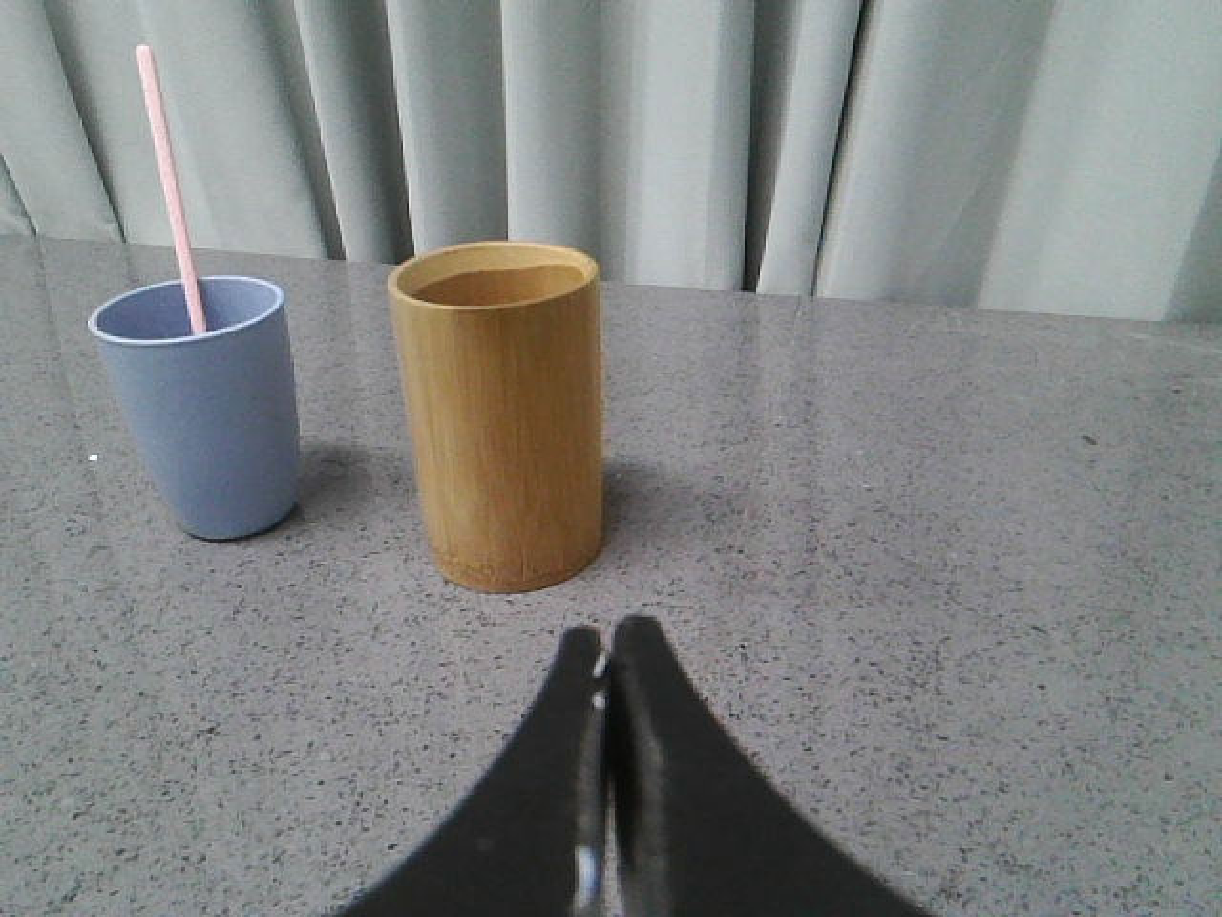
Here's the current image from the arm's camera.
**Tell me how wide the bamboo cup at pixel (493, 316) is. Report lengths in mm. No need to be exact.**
75mm.

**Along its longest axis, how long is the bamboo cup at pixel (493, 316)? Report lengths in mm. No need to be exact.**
147mm.

